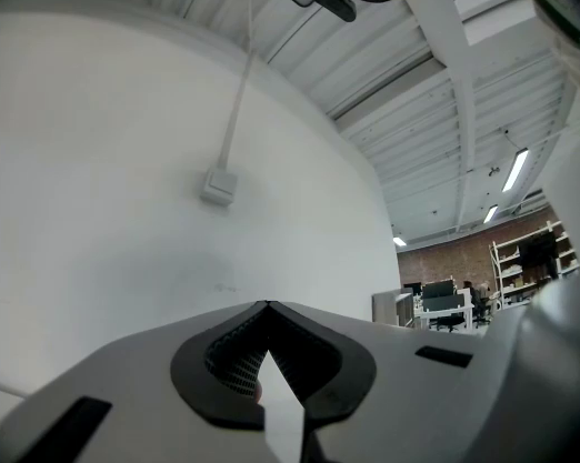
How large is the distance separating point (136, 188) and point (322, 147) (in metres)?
1.048

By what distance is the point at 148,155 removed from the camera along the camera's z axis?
0.305m

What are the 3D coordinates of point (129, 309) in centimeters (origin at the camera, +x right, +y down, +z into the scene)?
(-30.4, 16.1, 22.6)

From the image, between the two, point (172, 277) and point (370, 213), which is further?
point (370, 213)

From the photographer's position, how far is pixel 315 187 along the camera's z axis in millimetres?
807

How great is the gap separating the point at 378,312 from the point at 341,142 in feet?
4.438

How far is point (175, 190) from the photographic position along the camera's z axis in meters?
0.345

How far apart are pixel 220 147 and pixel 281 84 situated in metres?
0.893

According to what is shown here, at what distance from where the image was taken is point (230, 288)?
1.298 ft

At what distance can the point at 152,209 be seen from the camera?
11.81 inches

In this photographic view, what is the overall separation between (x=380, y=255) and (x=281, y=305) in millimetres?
1388

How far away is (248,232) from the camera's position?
18.64 inches

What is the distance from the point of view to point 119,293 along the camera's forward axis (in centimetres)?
21.9

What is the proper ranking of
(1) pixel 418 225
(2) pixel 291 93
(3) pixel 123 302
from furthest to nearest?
(1) pixel 418 225, (2) pixel 291 93, (3) pixel 123 302

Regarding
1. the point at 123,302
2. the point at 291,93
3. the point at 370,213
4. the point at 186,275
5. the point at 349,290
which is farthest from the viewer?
the point at 370,213

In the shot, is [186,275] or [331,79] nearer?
[186,275]

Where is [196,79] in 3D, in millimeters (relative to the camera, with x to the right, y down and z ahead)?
(-357, -605, 446)

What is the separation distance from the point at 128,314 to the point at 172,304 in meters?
0.094

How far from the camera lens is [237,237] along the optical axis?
444 millimetres

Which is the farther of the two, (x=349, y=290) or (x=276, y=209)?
(x=349, y=290)

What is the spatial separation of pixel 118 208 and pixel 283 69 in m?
1.440

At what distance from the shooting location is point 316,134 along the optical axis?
101.9 cm

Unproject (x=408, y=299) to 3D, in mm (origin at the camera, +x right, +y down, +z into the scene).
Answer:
(1051, 606, 1313)
